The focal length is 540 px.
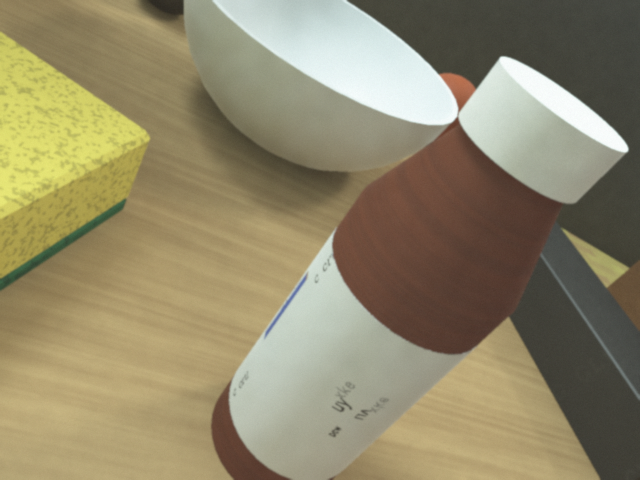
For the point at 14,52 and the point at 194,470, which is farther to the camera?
the point at 14,52

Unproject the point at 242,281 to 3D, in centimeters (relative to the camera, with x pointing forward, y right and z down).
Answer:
(22.1, -3.2, 1.7)

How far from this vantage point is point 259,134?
10.80 inches

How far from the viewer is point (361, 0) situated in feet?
8.011

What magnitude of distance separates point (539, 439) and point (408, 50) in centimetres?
25.0

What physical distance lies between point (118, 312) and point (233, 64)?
0.126 meters

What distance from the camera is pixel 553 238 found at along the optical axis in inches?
12.73

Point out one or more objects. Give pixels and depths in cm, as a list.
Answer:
- bottle (411, 280): 10.9 cm

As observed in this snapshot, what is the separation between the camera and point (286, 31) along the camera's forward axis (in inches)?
14.50

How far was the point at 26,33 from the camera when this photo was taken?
0.898 ft

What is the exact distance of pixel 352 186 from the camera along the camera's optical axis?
328mm

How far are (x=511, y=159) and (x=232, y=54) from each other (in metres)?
0.176

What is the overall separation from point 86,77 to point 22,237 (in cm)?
14.4

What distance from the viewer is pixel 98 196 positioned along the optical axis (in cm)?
18.7

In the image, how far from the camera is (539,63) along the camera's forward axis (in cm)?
247.5

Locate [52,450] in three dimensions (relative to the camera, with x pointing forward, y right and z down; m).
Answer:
(0.141, -0.070, 0.055)

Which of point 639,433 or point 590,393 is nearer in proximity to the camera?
point 639,433

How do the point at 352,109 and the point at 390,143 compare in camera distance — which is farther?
the point at 390,143
